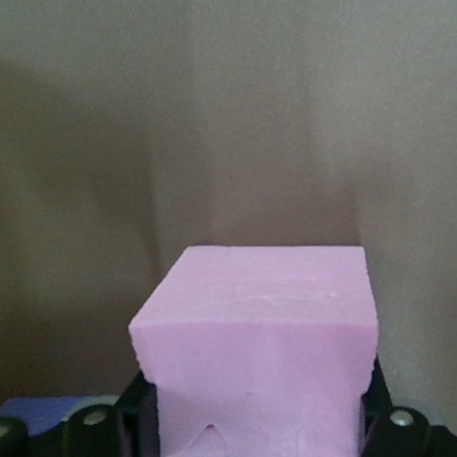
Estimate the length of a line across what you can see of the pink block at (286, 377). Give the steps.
Actual size ~ 5.8 cm
Edge pixels: (146, 377), (370, 377)
Apparent size = 370 - 146 = 224 px
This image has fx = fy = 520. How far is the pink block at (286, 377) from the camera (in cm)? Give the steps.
Distance = focal length * actual size / apparent size = 520 * 5.8 / 224 = 13.5 cm
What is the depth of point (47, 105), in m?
0.17
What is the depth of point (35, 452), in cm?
10.9
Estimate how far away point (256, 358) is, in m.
0.12
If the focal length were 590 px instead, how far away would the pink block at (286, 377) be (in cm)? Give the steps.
Distance = focal length * actual size / apparent size = 590 * 5.8 / 224 = 15.3 cm
